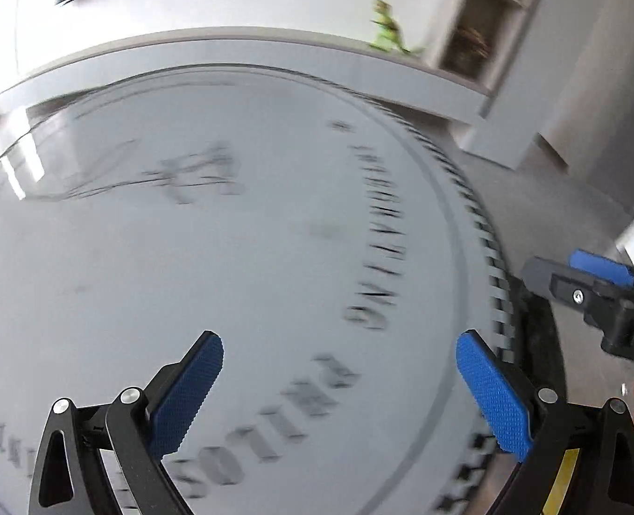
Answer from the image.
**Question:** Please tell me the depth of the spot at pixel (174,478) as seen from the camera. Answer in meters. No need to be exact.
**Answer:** about 0.11 m

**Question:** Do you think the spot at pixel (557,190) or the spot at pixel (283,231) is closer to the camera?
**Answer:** the spot at pixel (283,231)

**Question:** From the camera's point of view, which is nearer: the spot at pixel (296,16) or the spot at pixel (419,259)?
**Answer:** the spot at pixel (419,259)

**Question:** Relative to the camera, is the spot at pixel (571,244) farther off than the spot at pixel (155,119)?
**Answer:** yes

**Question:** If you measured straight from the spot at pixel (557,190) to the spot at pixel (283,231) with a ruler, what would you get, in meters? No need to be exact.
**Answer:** about 2.05 m

